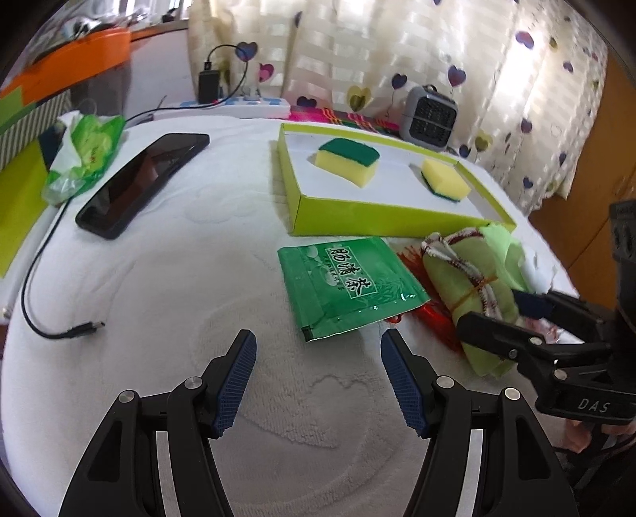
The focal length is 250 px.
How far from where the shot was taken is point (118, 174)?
176 millimetres

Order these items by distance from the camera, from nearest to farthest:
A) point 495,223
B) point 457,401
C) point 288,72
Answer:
point 457,401 → point 495,223 → point 288,72

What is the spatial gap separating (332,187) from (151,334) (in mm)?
196

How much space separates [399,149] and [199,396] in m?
0.34

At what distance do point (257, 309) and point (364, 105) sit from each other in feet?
1.81

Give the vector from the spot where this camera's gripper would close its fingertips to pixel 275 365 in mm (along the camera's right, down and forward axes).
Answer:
(-22, 15, -10)

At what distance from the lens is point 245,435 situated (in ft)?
0.31

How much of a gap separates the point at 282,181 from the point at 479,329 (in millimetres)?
203

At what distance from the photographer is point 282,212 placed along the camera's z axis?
0.20m

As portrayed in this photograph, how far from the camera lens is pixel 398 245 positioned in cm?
20.1

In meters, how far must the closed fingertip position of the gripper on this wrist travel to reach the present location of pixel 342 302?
0.02

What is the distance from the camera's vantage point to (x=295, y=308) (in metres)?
0.14

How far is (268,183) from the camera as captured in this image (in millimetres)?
216

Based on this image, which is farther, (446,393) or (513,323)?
(513,323)

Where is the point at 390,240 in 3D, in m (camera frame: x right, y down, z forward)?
(0.063, -0.026, 0.203)

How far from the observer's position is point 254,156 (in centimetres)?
24.2

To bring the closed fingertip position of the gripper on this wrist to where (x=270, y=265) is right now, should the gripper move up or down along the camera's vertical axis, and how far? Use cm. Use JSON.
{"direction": "up", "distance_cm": 3.8}

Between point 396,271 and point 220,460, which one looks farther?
point 396,271

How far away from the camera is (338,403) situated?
0.375 feet

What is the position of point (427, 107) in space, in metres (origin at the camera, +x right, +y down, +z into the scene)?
(0.218, -0.321, 0.370)

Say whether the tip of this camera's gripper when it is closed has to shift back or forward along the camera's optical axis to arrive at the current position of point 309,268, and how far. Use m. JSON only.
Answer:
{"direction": "forward", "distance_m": 0.025}

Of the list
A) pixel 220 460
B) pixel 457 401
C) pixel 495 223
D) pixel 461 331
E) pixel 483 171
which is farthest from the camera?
pixel 483 171

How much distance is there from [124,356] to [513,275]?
29.8cm

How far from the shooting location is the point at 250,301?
141mm

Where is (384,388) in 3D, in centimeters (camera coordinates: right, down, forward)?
(3.8, 6.6, 12.3)

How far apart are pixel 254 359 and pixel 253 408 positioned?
0.03 metres

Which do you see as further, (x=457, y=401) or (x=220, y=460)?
(x=220, y=460)
